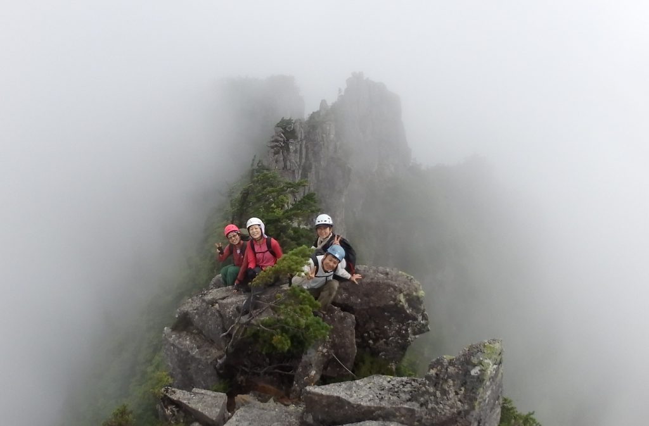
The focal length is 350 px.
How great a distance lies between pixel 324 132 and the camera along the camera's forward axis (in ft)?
258

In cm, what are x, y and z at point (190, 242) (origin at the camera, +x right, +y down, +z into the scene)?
(-2583, 574, 6756)

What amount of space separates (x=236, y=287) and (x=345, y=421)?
18.3 ft

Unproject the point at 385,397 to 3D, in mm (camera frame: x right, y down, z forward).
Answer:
(1139, 3436, 6531)

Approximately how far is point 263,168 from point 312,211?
652 inches

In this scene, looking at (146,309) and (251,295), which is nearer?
(251,295)

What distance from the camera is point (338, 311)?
381 inches

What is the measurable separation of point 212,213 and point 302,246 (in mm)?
59868

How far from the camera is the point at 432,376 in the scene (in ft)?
20.4

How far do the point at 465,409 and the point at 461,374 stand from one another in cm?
53

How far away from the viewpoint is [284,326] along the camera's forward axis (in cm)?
856

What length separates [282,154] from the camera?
55.3 meters

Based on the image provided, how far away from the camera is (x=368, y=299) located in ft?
32.7

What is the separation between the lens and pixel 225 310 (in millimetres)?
9906

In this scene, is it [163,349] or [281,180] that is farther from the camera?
[281,180]

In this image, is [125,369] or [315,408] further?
[125,369]

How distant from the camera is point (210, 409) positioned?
7875mm

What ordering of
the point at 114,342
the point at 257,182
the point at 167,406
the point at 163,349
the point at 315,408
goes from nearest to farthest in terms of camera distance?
1. the point at 315,408
2. the point at 167,406
3. the point at 163,349
4. the point at 257,182
5. the point at 114,342

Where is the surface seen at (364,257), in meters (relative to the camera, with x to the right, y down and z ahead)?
(7.96, 8.91, 70.44)

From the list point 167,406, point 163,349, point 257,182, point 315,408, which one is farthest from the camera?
point 257,182

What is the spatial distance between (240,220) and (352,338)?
46.2 feet

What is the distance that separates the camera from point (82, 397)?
5175cm

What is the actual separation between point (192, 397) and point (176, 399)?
15.0 inches
